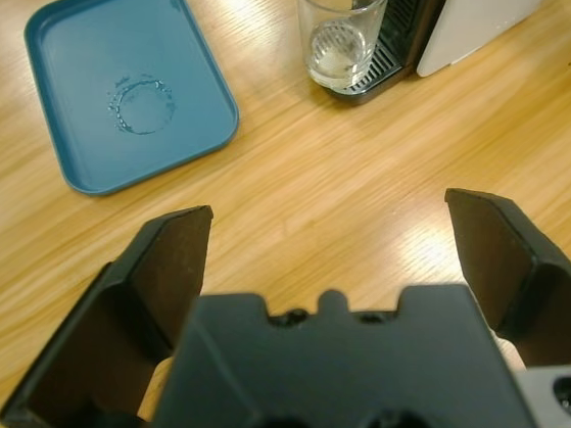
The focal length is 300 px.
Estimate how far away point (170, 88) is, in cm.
30.6
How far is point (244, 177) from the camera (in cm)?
29.2
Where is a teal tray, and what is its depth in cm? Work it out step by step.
Location: (130, 77)
Edges: (44, 113), (206, 46)
Size in pixels = sqrt((206 - 44)**2 + (113 - 46)**2) = 175 px
Actual size ~ 17.0 cm
Depth = focal length * actual size / size in pixels = 300 * 17.0 / 175 = 29.1 cm
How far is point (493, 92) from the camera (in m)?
0.324
